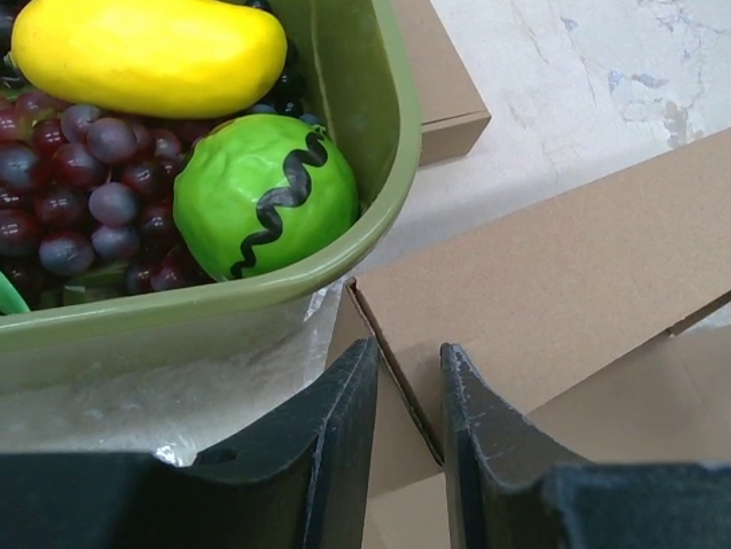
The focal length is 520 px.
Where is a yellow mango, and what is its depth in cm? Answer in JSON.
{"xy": [123, 42], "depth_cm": 23.2}
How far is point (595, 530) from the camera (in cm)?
3.0
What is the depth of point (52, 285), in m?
0.258
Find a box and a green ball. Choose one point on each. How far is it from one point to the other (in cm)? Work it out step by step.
Box: pixel (572, 296), depth ~ 16.7 cm
Green ball: pixel (265, 188), depth ~ 20.7 cm
Difference in the image plane ~ 11.8 cm
Depth difference = 20.7 - 16.7 = 4.0 cm
Straight-line distance = sqrt(difference in the image plane**2 + depth difference**2) = sqrt(11.8**2 + 4.0**2) = 12.5 cm
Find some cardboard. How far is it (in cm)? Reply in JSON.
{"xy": [457, 115], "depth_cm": 34.9}
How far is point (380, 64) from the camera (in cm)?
20.5
